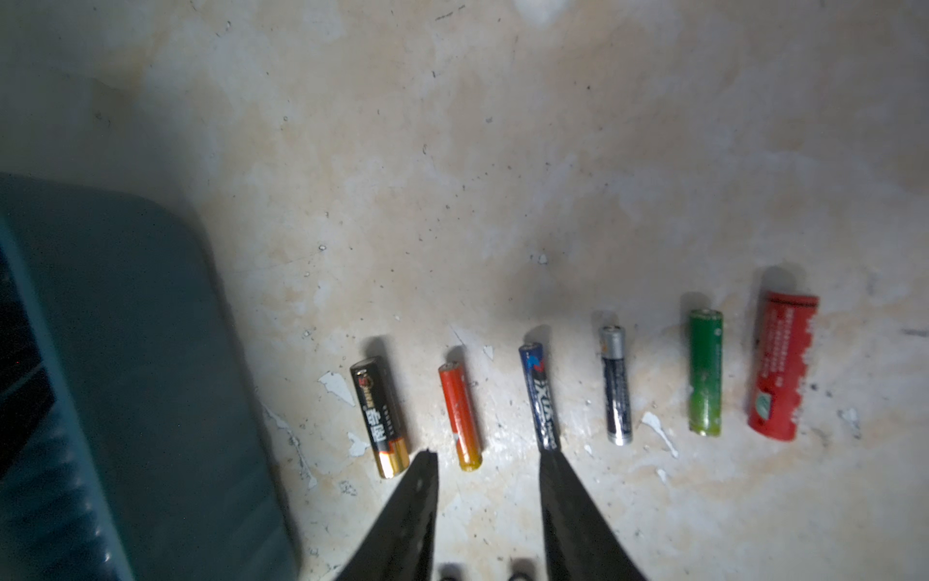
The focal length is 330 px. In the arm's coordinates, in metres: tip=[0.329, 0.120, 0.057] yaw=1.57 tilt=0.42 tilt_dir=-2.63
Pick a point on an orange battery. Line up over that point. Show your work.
Orange battery: pixel (453, 370)
Where the gripper would land: (509, 399)
Error right in the picture ≈ -0.023 m
Error up in the picture ≈ 0.013 m
Picture right, in the arm's axes = (cos(yaw), sin(yaw)) = (cos(1.57), sin(1.57)) = (0.001, 1.000)
Picture up, in the arm's axes = (-sin(yaw), cos(yaw)) = (-1.000, 0.001)
Move = error right × picture right + error up × picture up = -0.023 × (0.001, 1.000) + 0.013 × (-1.000, 0.001) = (-0.013, -0.023) m
Target = tip + move = (0.329, 0.120) + (-0.013, -0.023) = (0.316, 0.097) m
Length of the move = √((-0.013)² + (-0.023)²) = 0.026 m
Lined up before moving (within 0.02 m)? 0.026 ≥ 0.02, so no
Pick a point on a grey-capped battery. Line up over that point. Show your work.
Grey-capped battery: pixel (611, 333)
Where the gripper would land: (509, 399)
Error right in the picture ≈ 0.038 m
Error up in the picture ≈ 0.031 m
Picture right, in the arm's axes = (cos(yaw), sin(yaw)) = (cos(1.57), sin(1.57)) = (0.001, 1.000)
Picture up, in the arm's axes = (-sin(yaw), cos(yaw)) = (-1.000, 0.001)
Move = error right × picture right + error up × picture up = 0.038 × (0.001, 1.000) + 0.031 × (-1.000, 0.001) = (-0.031, 0.038) m
Target = tip + move = (0.329, 0.120) + (-0.031, 0.038) = (0.298, 0.158) m
Length of the move = √((-0.031)² + 0.038²) = 0.049 m
Lined up before moving (within 0.02 m)? 0.049 ≥ 0.02, so no
